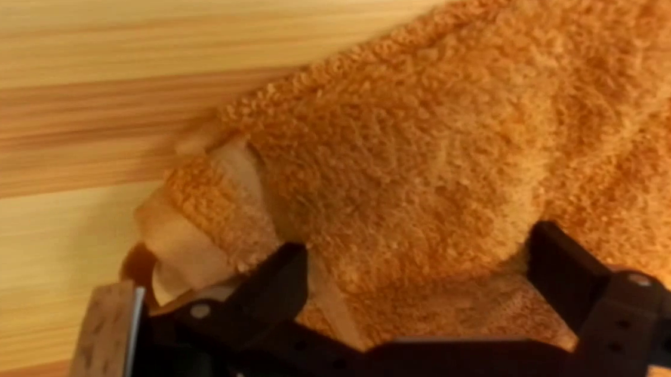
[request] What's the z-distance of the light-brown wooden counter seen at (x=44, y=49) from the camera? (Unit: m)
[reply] 0.117 metres
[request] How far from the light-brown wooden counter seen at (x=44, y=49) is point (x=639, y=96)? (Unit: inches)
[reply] 6.9 inches
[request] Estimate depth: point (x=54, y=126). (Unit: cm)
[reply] 12.4 centimetres
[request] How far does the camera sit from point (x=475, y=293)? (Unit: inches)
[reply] 6.0 inches
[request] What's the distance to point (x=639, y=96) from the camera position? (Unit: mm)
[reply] 139 millimetres
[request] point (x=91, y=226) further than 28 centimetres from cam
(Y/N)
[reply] N
